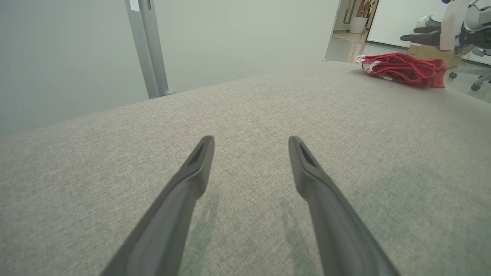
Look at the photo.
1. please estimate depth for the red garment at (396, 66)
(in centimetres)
I'd estimate 36.4cm.
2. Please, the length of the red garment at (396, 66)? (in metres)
0.170m.
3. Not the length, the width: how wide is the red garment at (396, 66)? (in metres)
That'd be about 0.056m.
